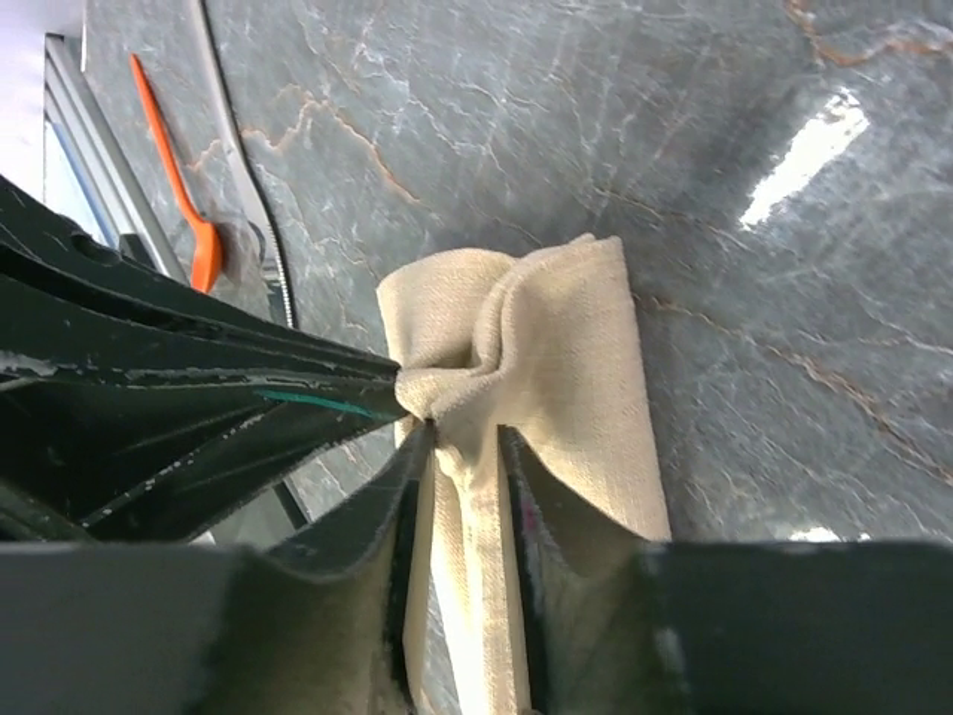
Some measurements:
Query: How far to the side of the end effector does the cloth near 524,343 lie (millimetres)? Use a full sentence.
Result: Relative to the jaws, the side-to-side position of the cloth near 524,343 is 15 mm to the right.
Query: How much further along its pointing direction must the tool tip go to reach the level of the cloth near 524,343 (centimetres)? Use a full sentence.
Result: Along the tool axis, the cloth near 524,343 sits beyond the tool tip by 1.9 cm.
